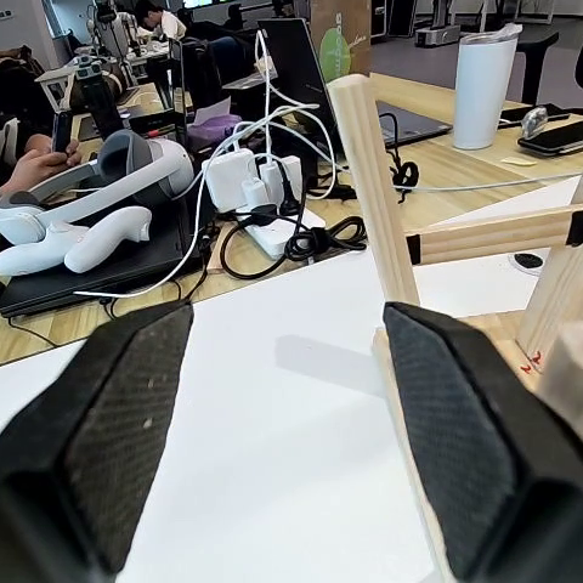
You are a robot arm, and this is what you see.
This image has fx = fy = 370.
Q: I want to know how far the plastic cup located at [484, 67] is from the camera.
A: around 23.6 inches
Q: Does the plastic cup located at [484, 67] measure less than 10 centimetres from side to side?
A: yes
